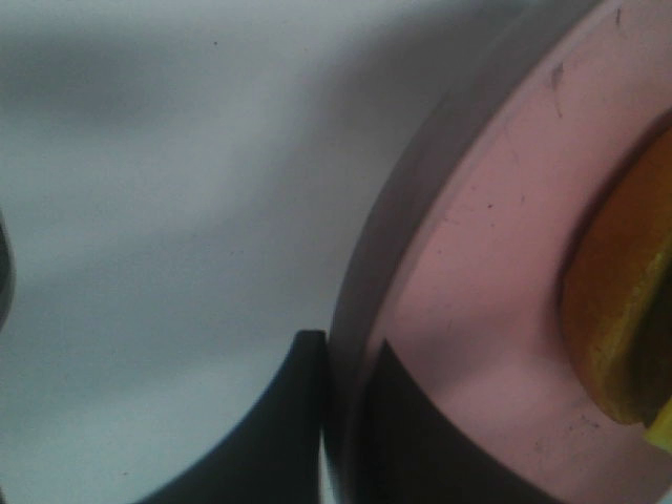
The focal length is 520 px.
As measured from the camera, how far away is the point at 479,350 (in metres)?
0.124

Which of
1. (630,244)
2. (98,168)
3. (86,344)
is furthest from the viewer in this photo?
(86,344)

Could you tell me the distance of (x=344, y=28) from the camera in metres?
0.180

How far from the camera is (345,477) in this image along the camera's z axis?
0.297 feet

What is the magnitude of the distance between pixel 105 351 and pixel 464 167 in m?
0.162

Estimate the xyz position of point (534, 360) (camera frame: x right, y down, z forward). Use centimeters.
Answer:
(5.0, 3.3, 13.4)

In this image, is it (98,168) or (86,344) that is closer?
(98,168)

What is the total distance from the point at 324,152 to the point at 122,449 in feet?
0.474

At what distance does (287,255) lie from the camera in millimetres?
212

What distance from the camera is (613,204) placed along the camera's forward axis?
125 mm

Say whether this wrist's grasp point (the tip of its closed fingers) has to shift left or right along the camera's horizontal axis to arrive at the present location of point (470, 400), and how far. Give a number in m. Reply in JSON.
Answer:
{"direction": "right", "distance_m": 0.032}

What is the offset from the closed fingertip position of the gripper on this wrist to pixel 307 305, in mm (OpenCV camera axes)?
(-13, 1, 109)

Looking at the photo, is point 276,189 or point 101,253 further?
point 276,189

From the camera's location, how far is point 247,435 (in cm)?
7.5

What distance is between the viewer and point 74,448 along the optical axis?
0.663 ft

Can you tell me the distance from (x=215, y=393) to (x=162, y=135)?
0.116 metres

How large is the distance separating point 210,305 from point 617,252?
142 millimetres

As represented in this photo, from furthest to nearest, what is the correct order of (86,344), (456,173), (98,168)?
(86,344)
(98,168)
(456,173)

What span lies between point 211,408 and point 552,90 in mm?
190

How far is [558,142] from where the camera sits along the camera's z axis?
0.358 ft

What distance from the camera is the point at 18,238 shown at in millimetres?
159

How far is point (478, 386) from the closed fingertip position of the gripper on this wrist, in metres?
0.035

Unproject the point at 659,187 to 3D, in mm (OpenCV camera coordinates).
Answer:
(73, -10, 120)

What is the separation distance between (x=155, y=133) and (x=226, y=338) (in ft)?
0.297

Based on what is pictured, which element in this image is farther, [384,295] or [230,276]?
[230,276]

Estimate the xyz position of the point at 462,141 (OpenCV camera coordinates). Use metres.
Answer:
(0.018, -0.013, 0.076)

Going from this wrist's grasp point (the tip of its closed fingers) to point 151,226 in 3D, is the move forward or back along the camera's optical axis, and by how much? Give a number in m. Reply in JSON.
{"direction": "forward", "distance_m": 0.057}
